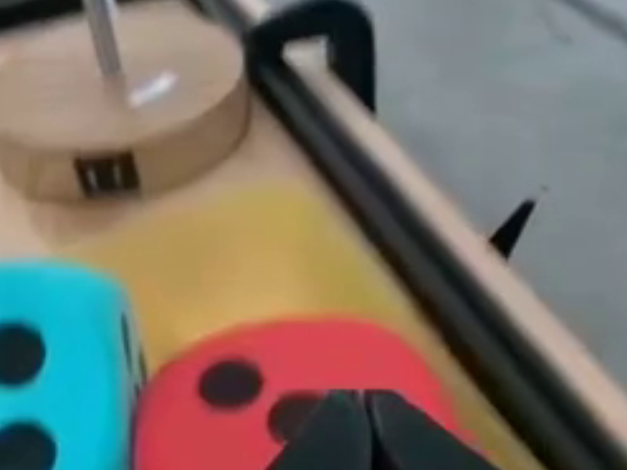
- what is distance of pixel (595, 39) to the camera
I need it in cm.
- 221.5 centimeters.
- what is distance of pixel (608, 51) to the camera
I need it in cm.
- 216.6 centimeters.
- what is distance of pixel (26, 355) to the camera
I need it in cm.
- 20.3 centimeters.
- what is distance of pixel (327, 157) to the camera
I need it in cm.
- 39.6 centimeters.
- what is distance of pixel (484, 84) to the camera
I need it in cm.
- 207.3 centimeters.
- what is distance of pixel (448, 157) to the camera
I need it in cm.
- 185.0 centimeters.
